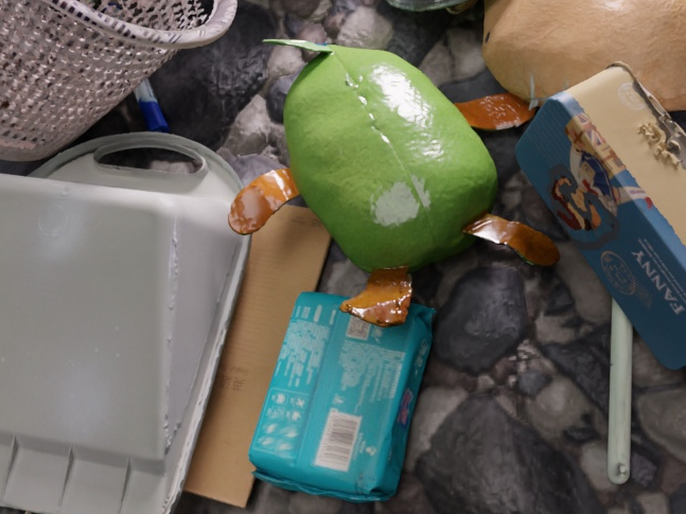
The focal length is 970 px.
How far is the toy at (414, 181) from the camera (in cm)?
66.0
